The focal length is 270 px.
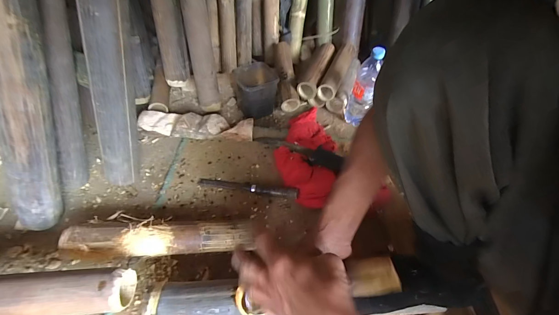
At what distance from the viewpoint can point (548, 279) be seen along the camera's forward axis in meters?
0.254

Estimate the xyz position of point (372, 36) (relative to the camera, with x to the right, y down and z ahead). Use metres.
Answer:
(0.340, -0.441, 0.977)

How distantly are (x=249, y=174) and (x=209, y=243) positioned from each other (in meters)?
0.210

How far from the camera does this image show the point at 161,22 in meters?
0.654

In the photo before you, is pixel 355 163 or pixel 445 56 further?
pixel 355 163

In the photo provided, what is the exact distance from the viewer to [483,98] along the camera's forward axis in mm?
177

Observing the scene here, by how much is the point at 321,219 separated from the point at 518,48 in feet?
0.912

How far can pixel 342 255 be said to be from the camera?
37.7 cm

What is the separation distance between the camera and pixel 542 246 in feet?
0.788

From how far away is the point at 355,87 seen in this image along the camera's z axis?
0.714 meters

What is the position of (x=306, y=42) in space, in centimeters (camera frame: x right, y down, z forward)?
(10.3, -43.3, 101.0)

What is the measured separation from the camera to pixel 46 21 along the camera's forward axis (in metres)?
0.392

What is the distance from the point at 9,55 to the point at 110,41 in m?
0.139

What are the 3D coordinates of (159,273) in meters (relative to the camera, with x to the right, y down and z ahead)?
(-0.230, 0.222, 0.509)

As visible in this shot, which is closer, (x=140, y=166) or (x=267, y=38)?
(x=140, y=166)

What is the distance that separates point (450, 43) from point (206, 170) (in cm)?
58.3

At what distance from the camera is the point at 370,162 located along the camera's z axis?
15.20 inches

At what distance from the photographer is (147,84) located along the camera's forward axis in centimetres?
77.6

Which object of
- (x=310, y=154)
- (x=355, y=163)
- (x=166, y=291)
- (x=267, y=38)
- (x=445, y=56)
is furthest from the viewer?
(x=267, y=38)

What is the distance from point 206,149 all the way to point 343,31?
2.106ft

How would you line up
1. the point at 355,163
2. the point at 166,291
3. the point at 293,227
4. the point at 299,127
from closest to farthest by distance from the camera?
the point at 355,163
the point at 166,291
the point at 293,227
the point at 299,127

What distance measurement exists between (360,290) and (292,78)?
2.036 ft

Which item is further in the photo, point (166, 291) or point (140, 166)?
point (140, 166)
